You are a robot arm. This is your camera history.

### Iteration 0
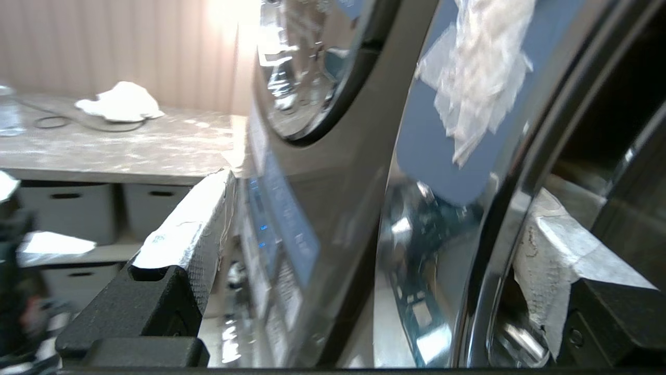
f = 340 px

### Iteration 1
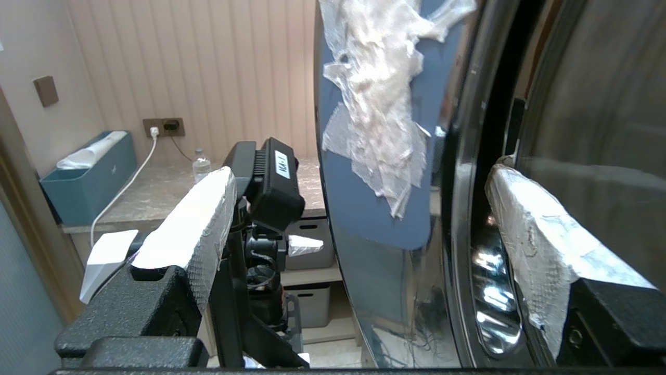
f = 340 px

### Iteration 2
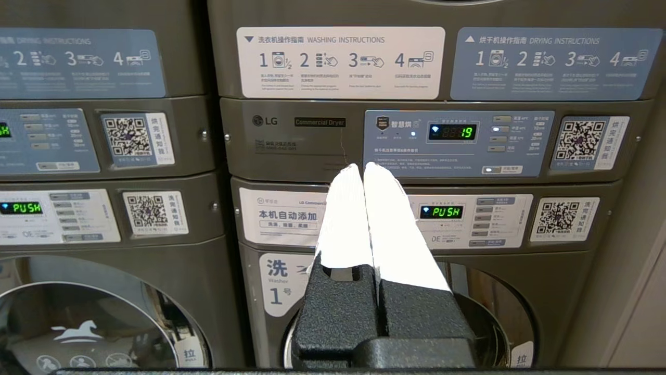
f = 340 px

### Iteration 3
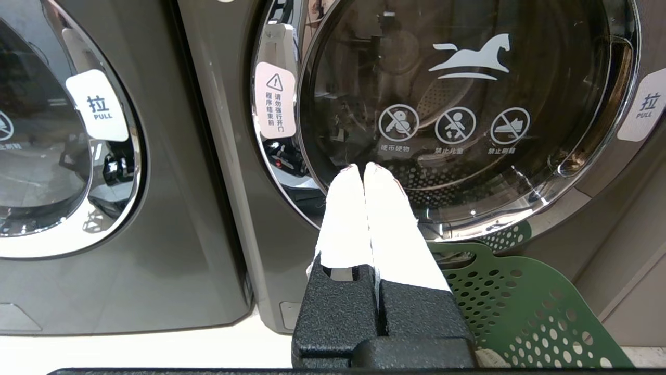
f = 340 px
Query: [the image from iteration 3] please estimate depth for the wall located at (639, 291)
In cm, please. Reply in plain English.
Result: The camera is 68 cm from the wall located at (639, 291).
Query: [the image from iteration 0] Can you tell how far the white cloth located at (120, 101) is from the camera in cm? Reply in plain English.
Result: Somewhere near 129 cm.
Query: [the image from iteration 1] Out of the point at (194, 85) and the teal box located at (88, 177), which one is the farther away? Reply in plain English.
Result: The point at (194, 85), it's more distant.
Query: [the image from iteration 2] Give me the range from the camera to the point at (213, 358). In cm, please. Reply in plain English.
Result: Somewhere near 75 cm.
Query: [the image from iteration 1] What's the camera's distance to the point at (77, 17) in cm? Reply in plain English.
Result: The depth is 133 cm.
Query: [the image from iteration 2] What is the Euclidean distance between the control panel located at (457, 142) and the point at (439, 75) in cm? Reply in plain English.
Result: 10 cm
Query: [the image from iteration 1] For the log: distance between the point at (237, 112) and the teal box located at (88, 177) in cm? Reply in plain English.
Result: approx 69 cm
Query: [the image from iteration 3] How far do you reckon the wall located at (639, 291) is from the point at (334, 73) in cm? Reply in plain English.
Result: Around 76 cm, point to point.
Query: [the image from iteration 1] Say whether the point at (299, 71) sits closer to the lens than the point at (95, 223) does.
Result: no
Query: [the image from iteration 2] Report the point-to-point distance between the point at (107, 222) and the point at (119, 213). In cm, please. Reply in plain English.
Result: Roughly 3 cm in a straight line.
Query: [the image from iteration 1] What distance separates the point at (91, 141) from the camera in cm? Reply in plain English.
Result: 144 cm, roughly.
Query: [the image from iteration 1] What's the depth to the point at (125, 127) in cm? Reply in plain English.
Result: 159 cm from the camera.
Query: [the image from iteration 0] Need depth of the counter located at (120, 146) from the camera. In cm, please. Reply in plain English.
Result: The camera is 115 cm from the counter located at (120, 146).
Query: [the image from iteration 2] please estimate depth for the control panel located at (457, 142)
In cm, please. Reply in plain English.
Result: It's about 51 cm away.
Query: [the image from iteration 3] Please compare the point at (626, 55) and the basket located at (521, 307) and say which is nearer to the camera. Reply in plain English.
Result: I'd say the point at (626, 55).
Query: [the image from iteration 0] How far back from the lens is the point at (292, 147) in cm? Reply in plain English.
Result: Estimated at 51 cm.
